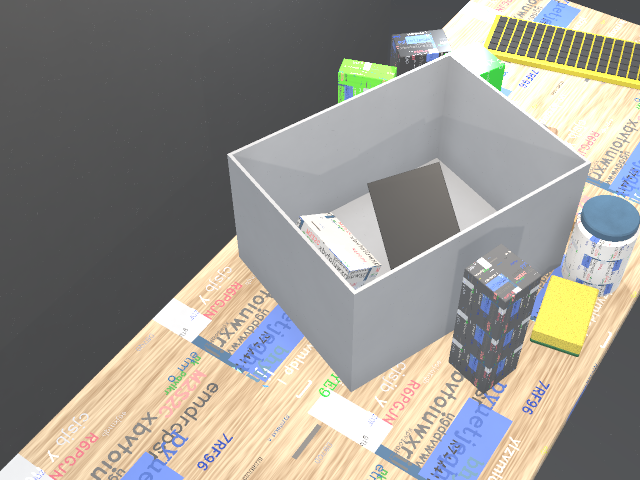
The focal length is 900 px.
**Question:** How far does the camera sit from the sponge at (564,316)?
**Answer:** 1.29 m

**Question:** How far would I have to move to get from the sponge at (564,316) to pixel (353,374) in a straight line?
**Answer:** 0.32 m

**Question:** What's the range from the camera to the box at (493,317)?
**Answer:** 1.12 m

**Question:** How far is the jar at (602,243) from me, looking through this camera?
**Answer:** 1.26 m

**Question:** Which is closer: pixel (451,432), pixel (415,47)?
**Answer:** Pixel (451,432)

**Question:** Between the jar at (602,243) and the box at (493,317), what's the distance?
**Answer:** 0.24 m

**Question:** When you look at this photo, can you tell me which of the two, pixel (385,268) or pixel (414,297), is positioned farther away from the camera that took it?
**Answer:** Pixel (385,268)

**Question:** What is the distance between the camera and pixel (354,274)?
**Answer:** 1.27 m

